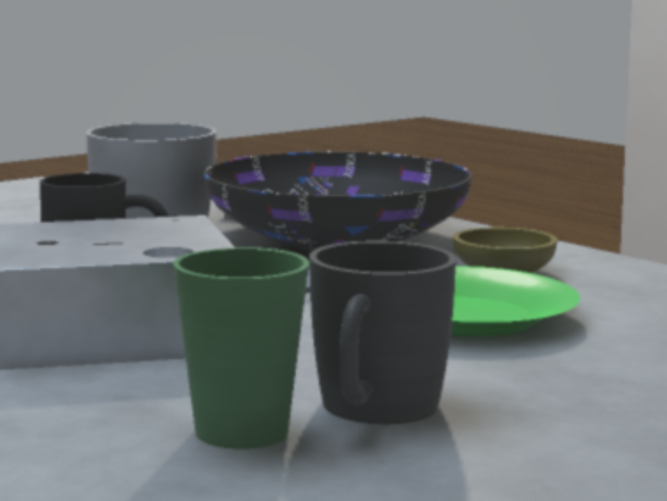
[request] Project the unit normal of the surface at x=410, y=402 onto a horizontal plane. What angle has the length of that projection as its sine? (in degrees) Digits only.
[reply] 80
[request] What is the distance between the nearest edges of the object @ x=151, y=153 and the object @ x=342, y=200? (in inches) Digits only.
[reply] 0.4
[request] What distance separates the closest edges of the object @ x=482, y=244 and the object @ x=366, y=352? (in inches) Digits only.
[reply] 10.6
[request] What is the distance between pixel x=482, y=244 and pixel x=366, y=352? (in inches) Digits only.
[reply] 16.5
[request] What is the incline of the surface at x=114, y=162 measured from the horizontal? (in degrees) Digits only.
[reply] 87
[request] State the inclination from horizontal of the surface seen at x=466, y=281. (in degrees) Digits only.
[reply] 26
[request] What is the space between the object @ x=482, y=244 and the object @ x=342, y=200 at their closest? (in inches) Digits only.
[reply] 1.0
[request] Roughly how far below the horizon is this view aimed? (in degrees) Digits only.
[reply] 13
